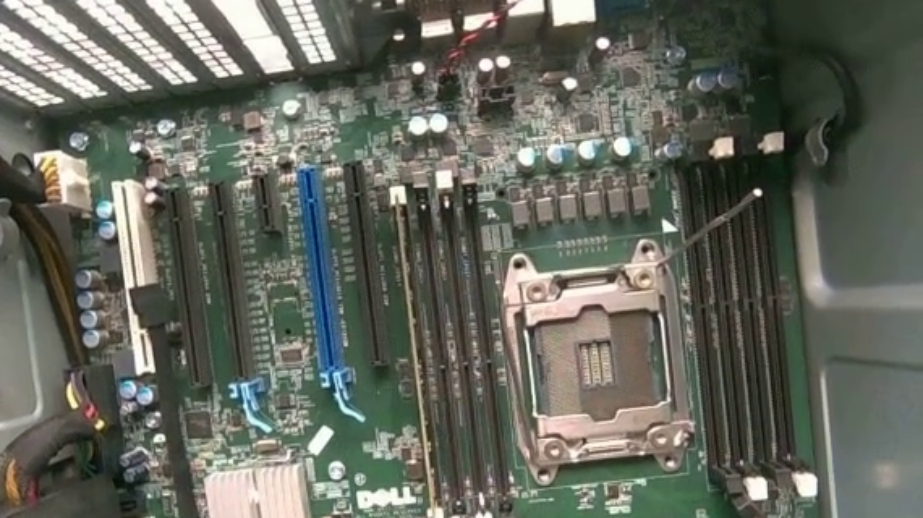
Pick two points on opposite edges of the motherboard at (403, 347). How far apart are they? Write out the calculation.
True span ≈ 30.5 cm
Edge pixels: (118, 377), (797, 306)
Span in the image = √((797 − 118)² + (377 − 306)²) = 683 px
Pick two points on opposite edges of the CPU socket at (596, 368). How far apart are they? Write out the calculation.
True span ≈ 8.3 cm
Edge pixels: (586, 269), (606, 459)
Span in the image = √((606 − 586)² + (459 − 269)²) = 191 px
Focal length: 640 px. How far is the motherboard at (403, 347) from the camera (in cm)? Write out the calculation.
Distance from the camera = focal length × true span / span in the image = 640 × 30.5 / 683 = 28.6 cm
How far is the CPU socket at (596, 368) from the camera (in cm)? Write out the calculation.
Distance from the camera = focal length × true span / span in the image = 640 × 8.3 / 191 = 27.8 cm
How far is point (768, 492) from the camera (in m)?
0.278
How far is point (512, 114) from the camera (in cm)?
28.0
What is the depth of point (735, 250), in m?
0.274
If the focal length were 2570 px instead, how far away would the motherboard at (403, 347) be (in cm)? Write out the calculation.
Distance from the camera = focal length × true span / span in the image = 2570 × 30.5 / 683 = 114.8 cm
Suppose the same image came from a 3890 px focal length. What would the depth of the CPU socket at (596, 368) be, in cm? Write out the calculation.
Distance from the camera = focal length × true span / span in the image = 3890 × 8.3 / 191 = 169.0 cm
